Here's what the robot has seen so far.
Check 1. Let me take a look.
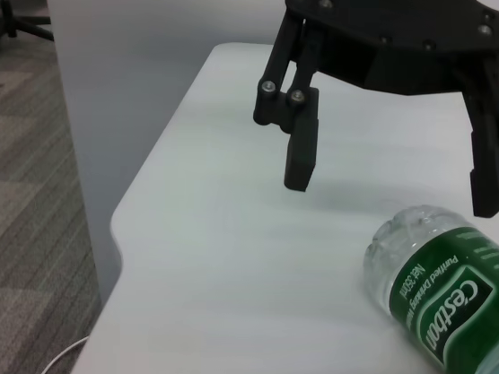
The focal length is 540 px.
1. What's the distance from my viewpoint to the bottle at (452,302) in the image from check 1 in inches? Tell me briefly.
8.8 inches, roughly.
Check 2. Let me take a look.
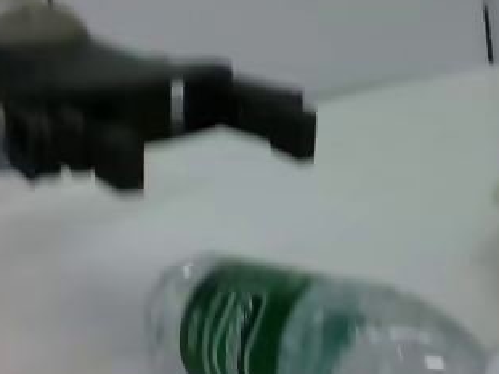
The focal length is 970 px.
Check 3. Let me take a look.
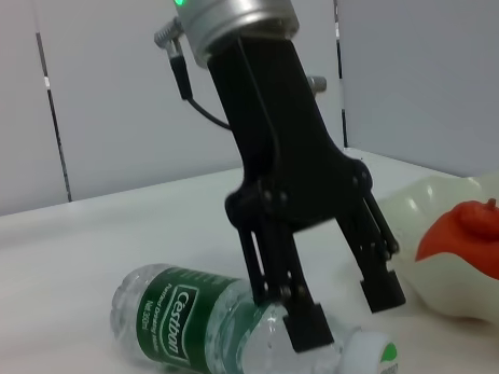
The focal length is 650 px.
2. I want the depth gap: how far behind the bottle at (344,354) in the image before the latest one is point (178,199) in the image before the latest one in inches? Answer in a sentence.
Point (178,199) in the image before the latest one sits 13.6 inches further back.
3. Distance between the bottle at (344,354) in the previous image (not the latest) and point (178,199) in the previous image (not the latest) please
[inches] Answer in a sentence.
I'd say 14.2 inches.
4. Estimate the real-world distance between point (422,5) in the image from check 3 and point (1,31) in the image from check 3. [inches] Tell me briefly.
19.7 inches or so.
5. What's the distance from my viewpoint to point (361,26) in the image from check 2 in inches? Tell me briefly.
35.9 inches from the camera.
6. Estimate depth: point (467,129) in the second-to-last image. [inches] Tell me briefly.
Close to 29.6 inches.
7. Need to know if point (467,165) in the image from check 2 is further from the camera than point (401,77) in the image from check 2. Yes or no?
no
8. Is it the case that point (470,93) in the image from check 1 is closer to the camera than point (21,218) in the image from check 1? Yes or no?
yes
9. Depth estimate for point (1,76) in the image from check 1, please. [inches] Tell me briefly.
103.2 inches from the camera.
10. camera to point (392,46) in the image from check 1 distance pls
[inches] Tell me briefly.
Close to 8.2 inches.
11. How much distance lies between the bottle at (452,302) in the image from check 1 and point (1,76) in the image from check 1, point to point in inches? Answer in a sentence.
I'd say 108.6 inches.
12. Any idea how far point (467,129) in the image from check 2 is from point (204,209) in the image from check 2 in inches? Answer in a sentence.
They're about 8.8 inches apart.
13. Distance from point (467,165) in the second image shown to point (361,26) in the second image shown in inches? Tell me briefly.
Close to 10.9 inches.
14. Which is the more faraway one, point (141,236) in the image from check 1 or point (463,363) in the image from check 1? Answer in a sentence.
Point (141,236) in the image from check 1, it's more distant.
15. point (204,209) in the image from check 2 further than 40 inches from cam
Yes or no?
no
